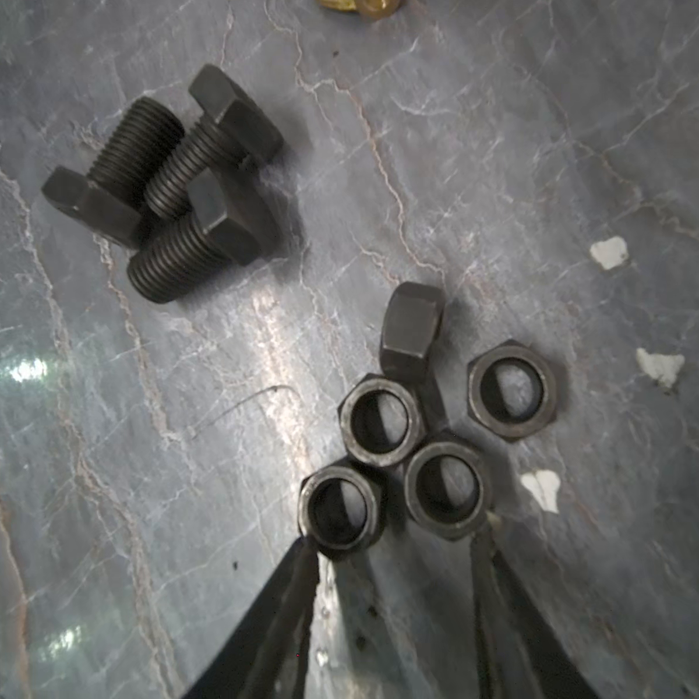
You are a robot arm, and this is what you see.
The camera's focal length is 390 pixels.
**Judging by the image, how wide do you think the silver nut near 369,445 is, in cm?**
Roughly 2.1cm

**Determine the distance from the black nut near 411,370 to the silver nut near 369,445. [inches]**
Roughly 0.9in

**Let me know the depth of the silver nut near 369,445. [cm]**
Roughly 10.3cm

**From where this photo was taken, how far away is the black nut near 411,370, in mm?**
Roughly 95mm

